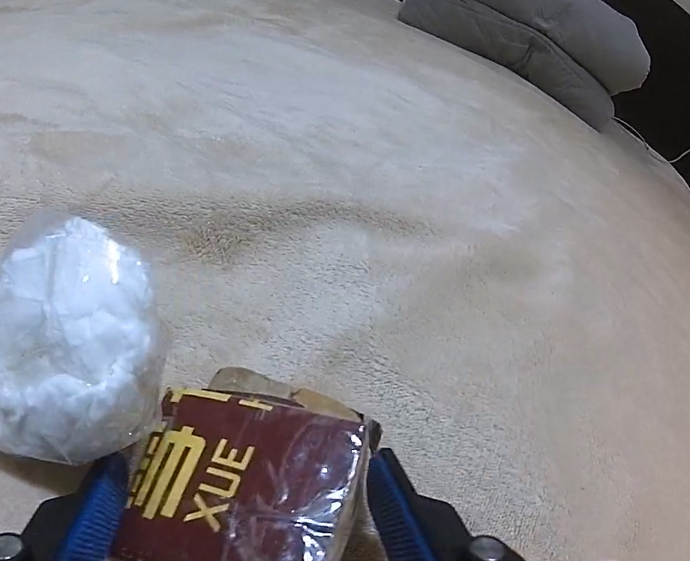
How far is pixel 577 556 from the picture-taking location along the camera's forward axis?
122mm

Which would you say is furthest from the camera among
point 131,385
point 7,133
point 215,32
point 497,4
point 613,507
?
point 497,4

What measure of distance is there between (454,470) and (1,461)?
0.421ft

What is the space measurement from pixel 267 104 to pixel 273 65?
11.4 cm

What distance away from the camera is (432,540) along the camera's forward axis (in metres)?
0.077

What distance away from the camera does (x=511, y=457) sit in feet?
0.458

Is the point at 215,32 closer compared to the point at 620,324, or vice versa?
the point at 620,324

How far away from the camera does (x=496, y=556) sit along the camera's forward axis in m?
0.071

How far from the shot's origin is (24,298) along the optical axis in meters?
0.071

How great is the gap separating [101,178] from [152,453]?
11.5 cm

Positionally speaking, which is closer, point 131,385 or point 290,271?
point 131,385

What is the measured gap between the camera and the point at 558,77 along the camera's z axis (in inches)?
39.48

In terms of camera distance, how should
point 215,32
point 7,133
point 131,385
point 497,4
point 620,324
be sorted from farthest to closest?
1. point 497,4
2. point 215,32
3. point 620,324
4. point 7,133
5. point 131,385

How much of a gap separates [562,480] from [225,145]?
20.0cm

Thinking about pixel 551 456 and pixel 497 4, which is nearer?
pixel 551 456

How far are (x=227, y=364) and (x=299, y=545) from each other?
6.2 centimetres

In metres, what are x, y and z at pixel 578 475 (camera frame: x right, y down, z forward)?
(0.092, 0.067, 0.146)

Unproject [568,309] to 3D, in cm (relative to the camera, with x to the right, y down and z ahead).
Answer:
(11.9, 1.1, 22.3)

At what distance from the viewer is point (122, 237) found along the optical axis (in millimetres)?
147

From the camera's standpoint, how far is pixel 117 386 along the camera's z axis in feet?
0.239

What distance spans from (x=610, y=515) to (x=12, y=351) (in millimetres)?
197

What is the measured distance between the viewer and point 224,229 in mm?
163

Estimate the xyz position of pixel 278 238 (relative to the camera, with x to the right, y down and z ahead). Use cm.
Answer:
(-2.4, -1.6, 17.0)
